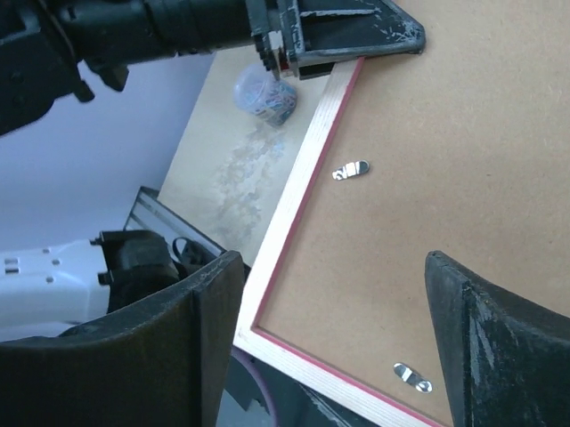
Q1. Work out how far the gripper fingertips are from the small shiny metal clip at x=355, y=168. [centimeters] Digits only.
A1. 10.5

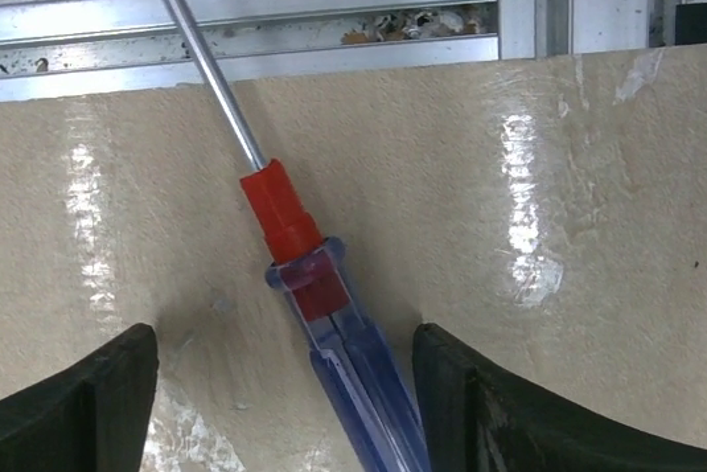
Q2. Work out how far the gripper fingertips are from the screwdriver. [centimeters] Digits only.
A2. 1.9

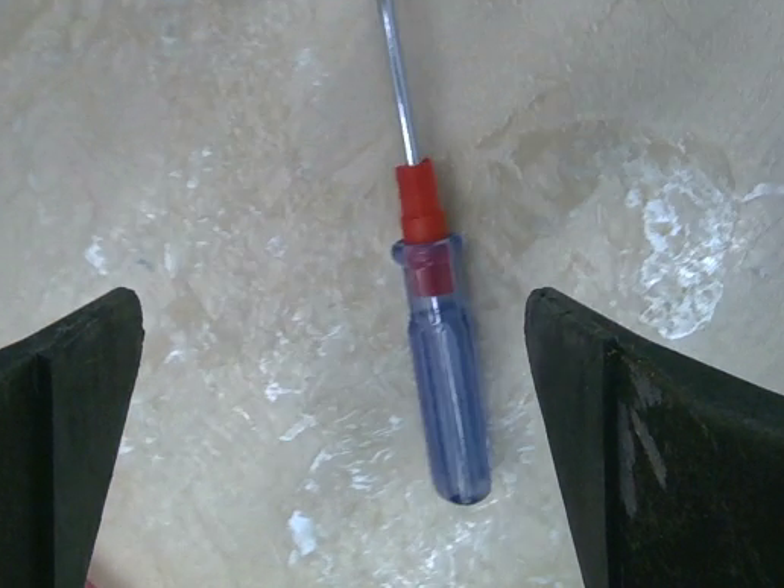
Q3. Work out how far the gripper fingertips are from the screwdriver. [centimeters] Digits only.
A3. 4.5

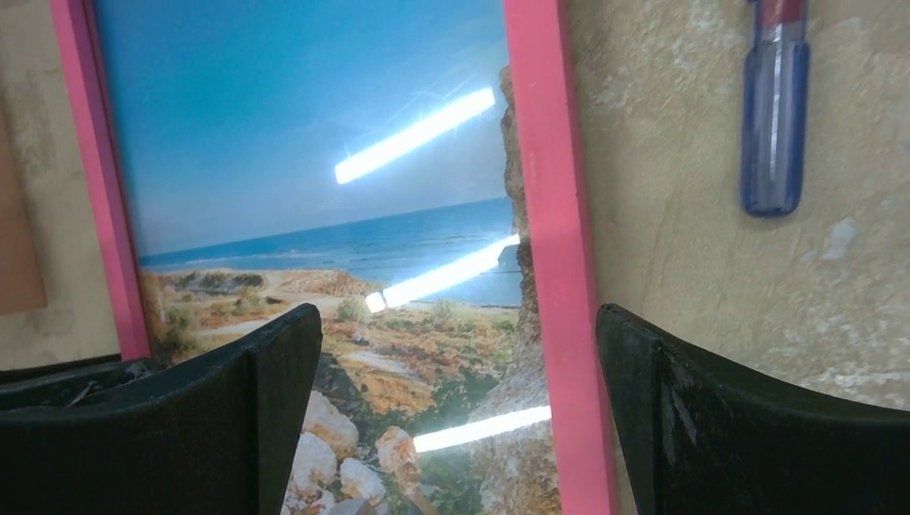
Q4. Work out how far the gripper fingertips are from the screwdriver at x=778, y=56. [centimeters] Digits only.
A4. 13.8

